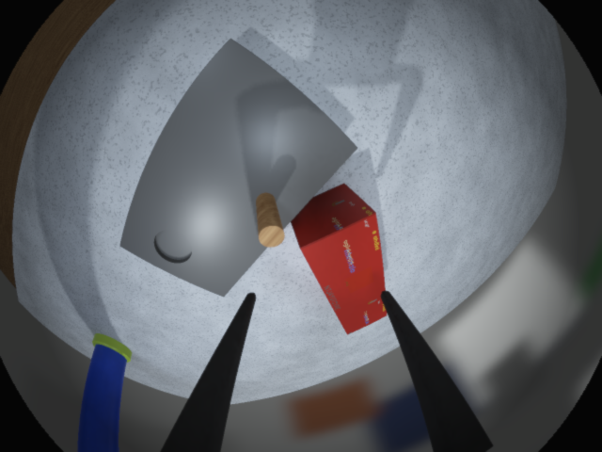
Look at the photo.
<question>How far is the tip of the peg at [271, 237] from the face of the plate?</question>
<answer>~4 centimetres</answer>
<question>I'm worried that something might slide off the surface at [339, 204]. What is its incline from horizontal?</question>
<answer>~90°</answer>
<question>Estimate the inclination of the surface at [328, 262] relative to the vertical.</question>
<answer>~90°</answer>
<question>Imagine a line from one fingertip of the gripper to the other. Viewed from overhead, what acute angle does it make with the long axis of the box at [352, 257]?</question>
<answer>~69°</answer>
